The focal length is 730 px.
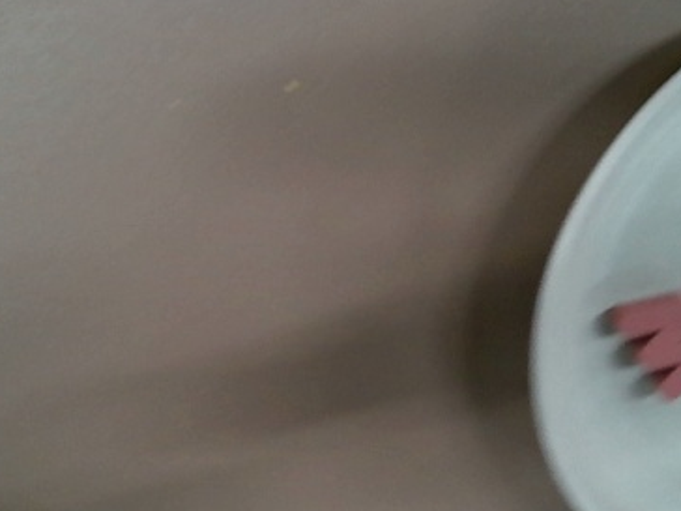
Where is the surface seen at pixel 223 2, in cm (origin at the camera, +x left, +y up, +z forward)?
(3.2, 6.9, 20.2)

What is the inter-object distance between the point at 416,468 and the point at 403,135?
0.113 m

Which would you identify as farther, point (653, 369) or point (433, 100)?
point (653, 369)

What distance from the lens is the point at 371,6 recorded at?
0.205 metres

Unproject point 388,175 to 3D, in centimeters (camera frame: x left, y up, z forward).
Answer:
(-1.4, 2.4, 21.8)

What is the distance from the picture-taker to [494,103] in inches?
8.45

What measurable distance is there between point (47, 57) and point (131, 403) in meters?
0.109

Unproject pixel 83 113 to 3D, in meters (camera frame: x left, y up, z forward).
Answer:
(0.074, 0.041, 0.208)

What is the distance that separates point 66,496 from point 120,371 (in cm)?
5.3

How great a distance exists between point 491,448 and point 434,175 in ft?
0.318

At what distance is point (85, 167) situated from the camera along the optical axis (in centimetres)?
21.2

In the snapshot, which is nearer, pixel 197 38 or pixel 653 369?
pixel 197 38

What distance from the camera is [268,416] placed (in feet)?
0.781

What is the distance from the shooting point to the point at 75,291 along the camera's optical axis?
222 mm

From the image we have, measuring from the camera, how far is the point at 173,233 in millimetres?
219

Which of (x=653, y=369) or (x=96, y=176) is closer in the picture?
(x=96, y=176)

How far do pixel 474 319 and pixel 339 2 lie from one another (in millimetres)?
104

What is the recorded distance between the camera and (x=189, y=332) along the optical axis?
228 mm

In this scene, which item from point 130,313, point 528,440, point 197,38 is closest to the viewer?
point 197,38

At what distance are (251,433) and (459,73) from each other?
13.1cm

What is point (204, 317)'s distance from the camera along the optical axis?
0.227 meters

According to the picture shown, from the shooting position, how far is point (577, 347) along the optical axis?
224 mm

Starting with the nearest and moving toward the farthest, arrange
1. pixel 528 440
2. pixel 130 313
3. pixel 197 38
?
1. pixel 197 38
2. pixel 130 313
3. pixel 528 440
